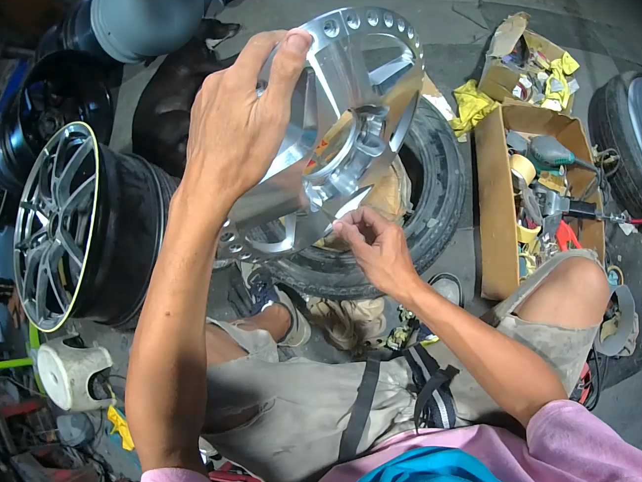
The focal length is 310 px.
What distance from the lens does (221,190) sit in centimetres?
19.8

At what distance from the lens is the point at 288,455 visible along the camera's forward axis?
0.296 m

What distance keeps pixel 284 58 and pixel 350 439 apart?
41.0cm

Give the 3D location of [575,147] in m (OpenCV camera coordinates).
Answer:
(0.666, -0.258, 0.567)

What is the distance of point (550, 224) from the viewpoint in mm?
585

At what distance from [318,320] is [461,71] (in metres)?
0.827

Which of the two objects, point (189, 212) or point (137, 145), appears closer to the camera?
point (189, 212)

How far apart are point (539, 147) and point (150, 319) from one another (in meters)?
0.791

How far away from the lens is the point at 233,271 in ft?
2.632

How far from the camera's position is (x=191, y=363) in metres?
0.219

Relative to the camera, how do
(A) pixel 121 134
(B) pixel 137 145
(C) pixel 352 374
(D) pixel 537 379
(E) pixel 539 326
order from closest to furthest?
1. (D) pixel 537 379
2. (E) pixel 539 326
3. (C) pixel 352 374
4. (B) pixel 137 145
5. (A) pixel 121 134

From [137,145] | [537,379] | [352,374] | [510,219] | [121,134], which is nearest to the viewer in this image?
[537,379]

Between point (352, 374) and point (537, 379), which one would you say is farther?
point (352, 374)

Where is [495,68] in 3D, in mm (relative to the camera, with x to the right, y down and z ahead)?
(430, -451, 592)

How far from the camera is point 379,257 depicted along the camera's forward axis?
37.7 centimetres

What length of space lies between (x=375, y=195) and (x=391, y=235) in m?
0.193

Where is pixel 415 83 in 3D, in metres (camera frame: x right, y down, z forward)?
(0.129, -0.228, 0.381)

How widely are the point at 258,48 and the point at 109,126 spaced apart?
1.257 metres

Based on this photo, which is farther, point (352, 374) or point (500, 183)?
point (500, 183)

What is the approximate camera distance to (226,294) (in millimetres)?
806

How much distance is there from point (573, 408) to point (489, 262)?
1.492ft

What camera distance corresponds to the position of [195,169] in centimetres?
19.8

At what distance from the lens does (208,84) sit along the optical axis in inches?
7.52
